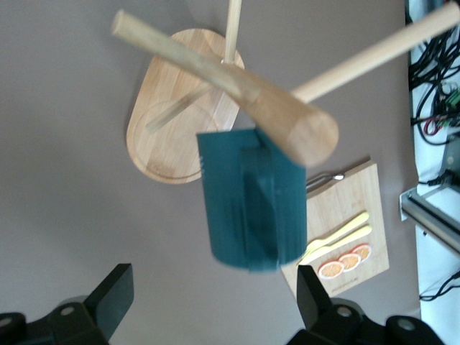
Is the gripper going to be short of the cutting board at column 336, row 203 even after moving 0.73 m in the direction it points?
Answer: no
In the eye-in-hand camera, how far vertically is the handle at column 440, row 21 from the gripper's approach line? Round it.
Answer: up: 0.14 m
Please say if the cutting board at column 336, row 203 is on the left or right of the tool.
Answer: right
How far should you strafe to line up with the handle at column 440, row 21? Round it.
Answer: right: 0.11 m
How much distance separates the camera from the handle at column 440, row 21? Round it.
Answer: 0.13 m
